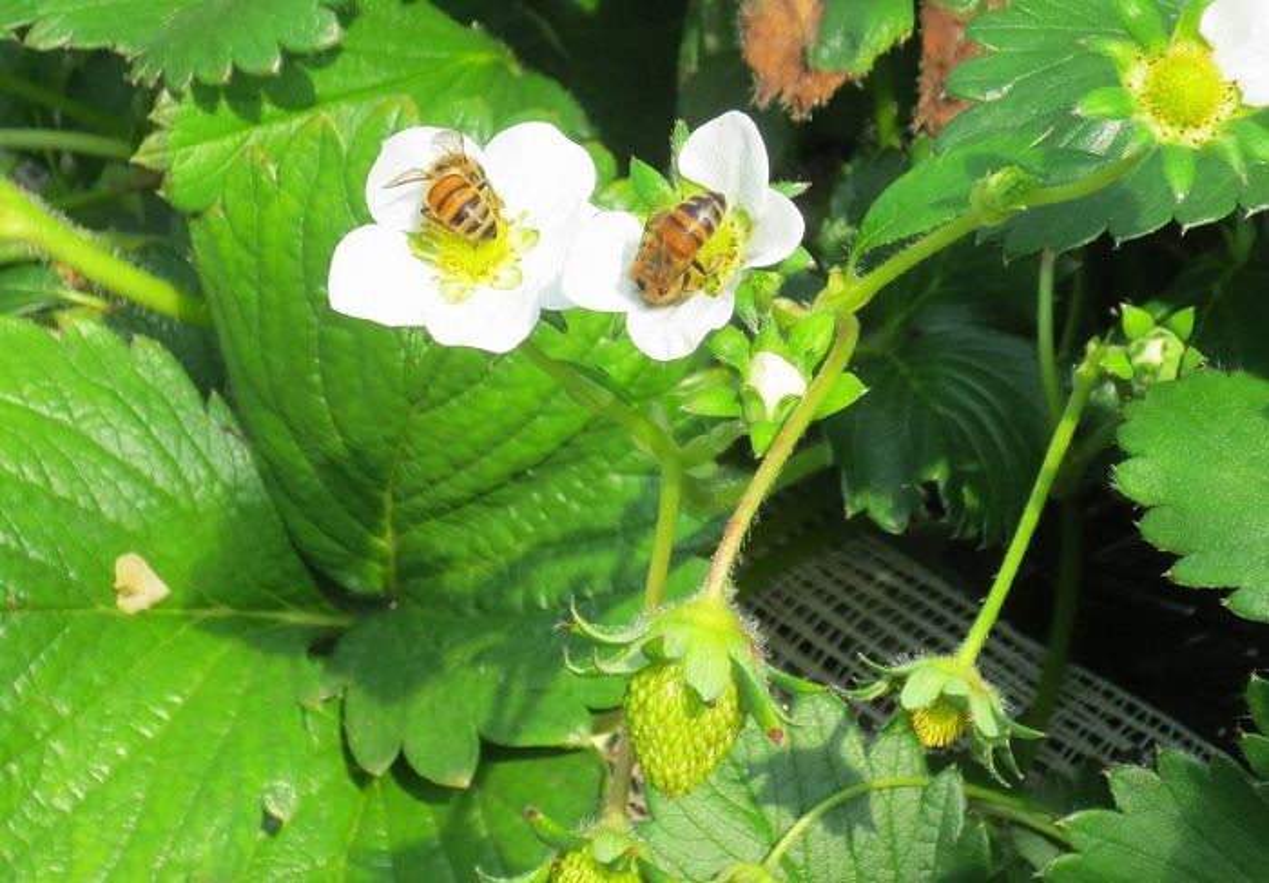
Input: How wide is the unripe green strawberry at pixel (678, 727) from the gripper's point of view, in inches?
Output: 0.5 in
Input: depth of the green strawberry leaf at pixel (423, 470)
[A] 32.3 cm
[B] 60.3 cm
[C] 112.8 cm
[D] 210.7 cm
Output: [A]
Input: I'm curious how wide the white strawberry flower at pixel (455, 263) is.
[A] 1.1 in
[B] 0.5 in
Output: [A]
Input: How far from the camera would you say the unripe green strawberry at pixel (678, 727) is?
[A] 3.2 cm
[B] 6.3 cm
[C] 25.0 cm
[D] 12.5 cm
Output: [C]
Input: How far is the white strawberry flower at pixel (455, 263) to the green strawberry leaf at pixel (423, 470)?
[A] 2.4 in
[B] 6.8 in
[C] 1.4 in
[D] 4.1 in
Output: [A]
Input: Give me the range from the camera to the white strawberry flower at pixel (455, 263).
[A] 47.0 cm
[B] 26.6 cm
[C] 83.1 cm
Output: [B]
